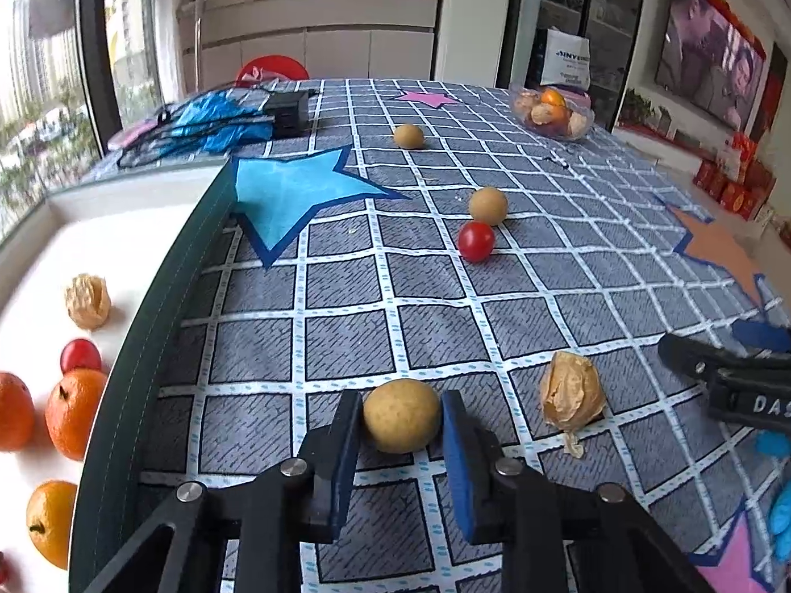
To pick up the cherry tomato near column 475, row 237, how wide is it across? Report lengths in millimeters. -> Around 20 millimetres, I'd say.
What's farther from the viewpoint: the cherry tomato near column 475, row 237 or the round tan fruit near column 403, row 409? -> The cherry tomato is deeper.
Teleop here, how wide is the round tan fruit near column 403, row 409 so I can set the jaws? Report lengths in millimeters. -> Approximately 24 millimetres.
